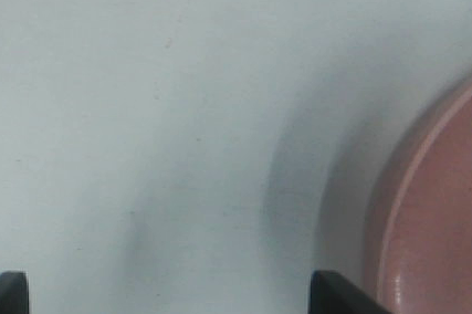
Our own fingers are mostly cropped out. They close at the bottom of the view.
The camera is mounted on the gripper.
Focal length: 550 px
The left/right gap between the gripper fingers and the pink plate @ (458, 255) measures 12.5 cm right.
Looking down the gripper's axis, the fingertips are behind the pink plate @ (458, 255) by 10.5 cm.
